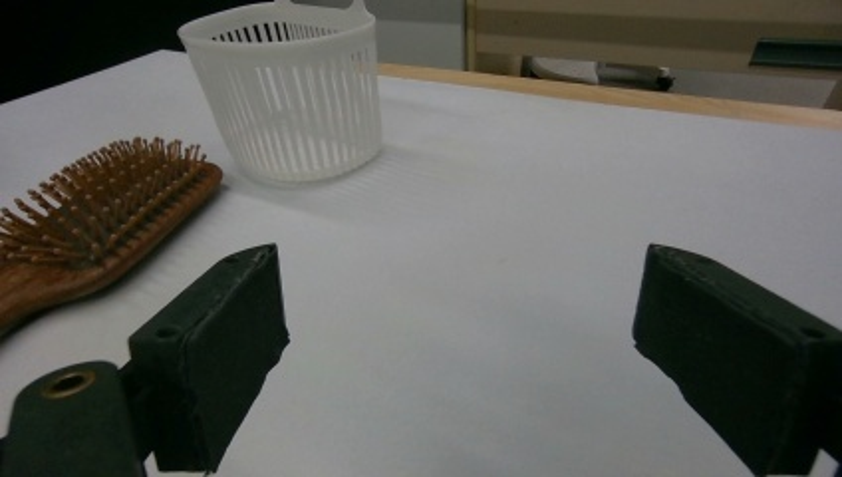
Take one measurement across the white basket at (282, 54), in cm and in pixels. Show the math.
Real size ≈ 11.1 cm
Edges: (207, 96), (375, 85)
Apparent size = √((375 − 207)² + (96 − 85)²) = 168 px
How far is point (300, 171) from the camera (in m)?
0.29
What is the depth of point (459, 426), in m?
0.16
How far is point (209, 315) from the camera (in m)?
0.07
